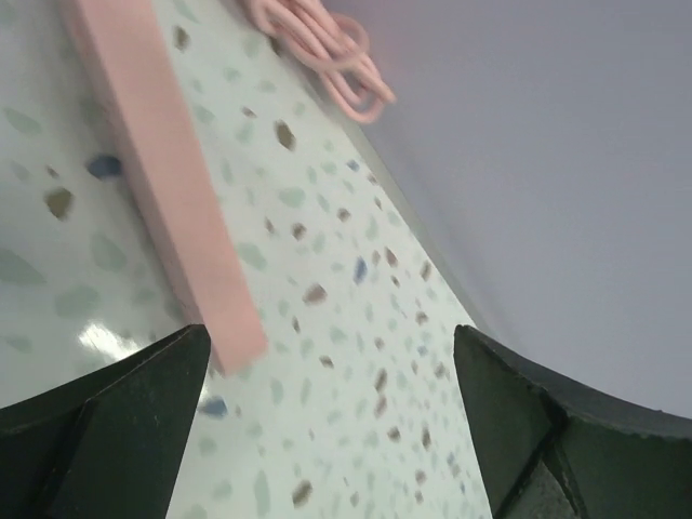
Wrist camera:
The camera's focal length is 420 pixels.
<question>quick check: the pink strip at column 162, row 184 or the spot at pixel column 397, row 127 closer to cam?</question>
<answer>pink strip at column 162, row 184</answer>
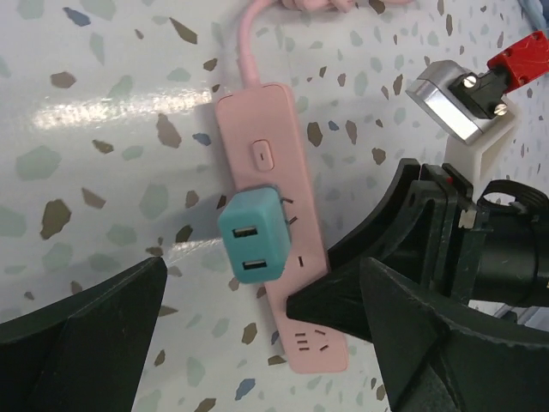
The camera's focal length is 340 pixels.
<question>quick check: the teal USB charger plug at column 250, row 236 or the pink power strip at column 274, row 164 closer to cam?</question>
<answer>teal USB charger plug</answer>
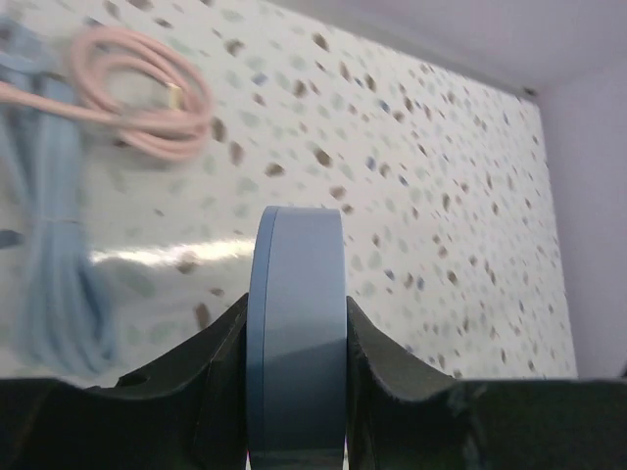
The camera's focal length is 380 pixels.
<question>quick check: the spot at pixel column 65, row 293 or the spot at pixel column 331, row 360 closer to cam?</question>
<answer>spot at pixel column 331, row 360</answer>
